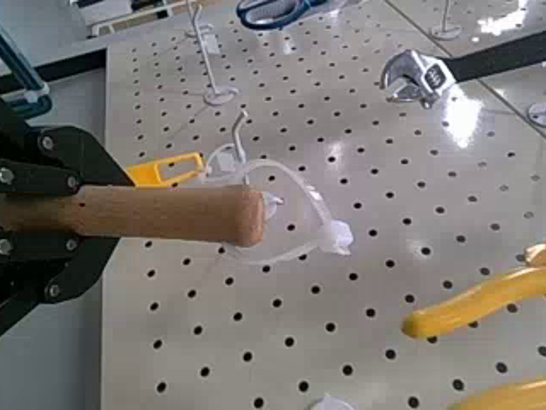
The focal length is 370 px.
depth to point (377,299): 0.250 metres
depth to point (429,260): 0.263 metres
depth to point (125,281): 0.291 metres
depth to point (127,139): 0.401 metres
